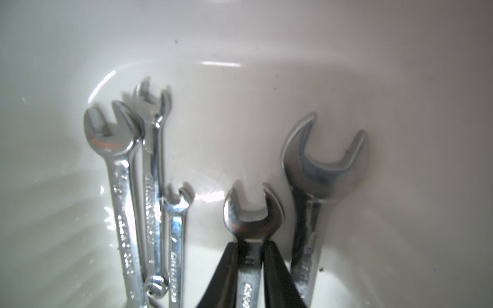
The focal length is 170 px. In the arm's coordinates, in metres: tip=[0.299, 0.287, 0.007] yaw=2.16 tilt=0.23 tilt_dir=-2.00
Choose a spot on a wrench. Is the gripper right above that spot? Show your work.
Wrench: at (252, 213)
Going straight down, the gripper lands at: (247, 251)
Gap right in the image ≈ 0.003 m
Gap up in the image ≈ 0.026 m
Image right, in the arm's axes = (cos(yaw), sin(yaw)) = (cos(2.16), sin(2.16)) = (-0.556, 0.831)
Image up, in the arm's axes = (-sin(yaw), cos(yaw)) = (-0.831, -0.556)
Move = gap right * image right + gap up * image up = 0.003 * (-0.556, 0.831) + 0.026 * (-0.831, -0.556) = (-0.023, -0.012) m
New position = tip + move = (0.299, 0.287) + (-0.023, -0.012) = (0.276, 0.275) m
Distance to move = sqrt((-0.023)^2 + (-0.012)^2) = 0.026 m
Lined up (within 0.02 m)? 0.026 >= 0.02, so no
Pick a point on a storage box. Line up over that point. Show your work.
Storage box: at (266, 40)
Going straight down, the gripper lands at: (247, 251)
Gap right in the image ≈ 0.007 m
Gap up in the image ≈ 0.095 m
Image right, in the arm's axes = (cos(yaw), sin(yaw)) = (cos(2.16), sin(2.16)) = (-0.556, 0.831)
Image up, in the arm's axes = (-sin(yaw), cos(yaw)) = (-0.831, -0.556)
Move = gap right * image right + gap up * image up = 0.007 * (-0.556, 0.831) + 0.095 * (-0.831, -0.556) = (-0.083, -0.047) m
New position = tip + move = (0.299, 0.287) + (-0.083, -0.047) = (0.216, 0.240) m
Distance to move = sqrt((-0.083)^2 + (-0.047)^2) = 0.095 m
Lined up before the move (within 0.02 m)? 0.095 >= 0.02, so no
